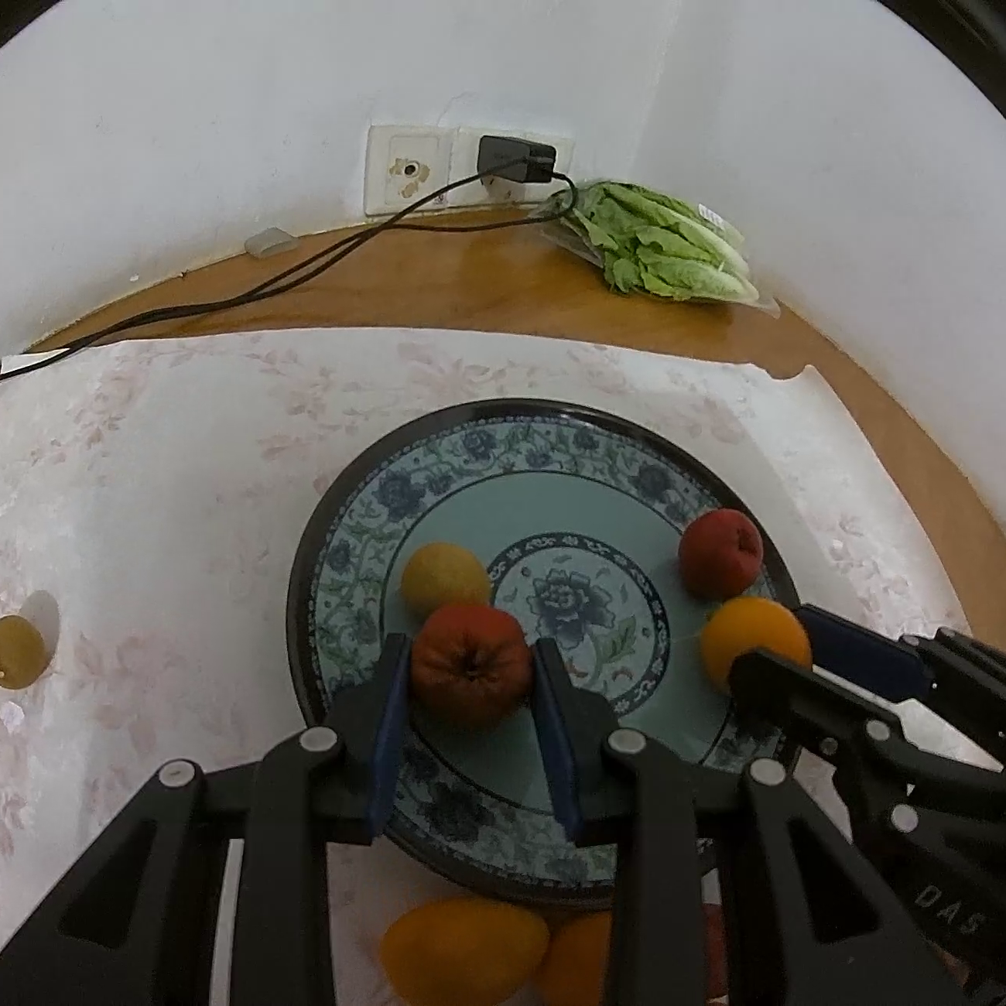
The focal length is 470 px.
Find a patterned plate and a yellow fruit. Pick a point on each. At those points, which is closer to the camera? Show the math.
Patterned plate: at (425, 457), depth ≈ 16.6 cm
Yellow fruit: at (444, 579), depth ≈ 12.7 cm
Compare the depths: 12.7 < 16.6
Answer: yellow fruit
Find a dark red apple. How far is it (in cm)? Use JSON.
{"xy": [471, 674], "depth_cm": 10.5}
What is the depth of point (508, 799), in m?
0.110
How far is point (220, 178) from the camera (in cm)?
24.0
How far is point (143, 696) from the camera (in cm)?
11.2
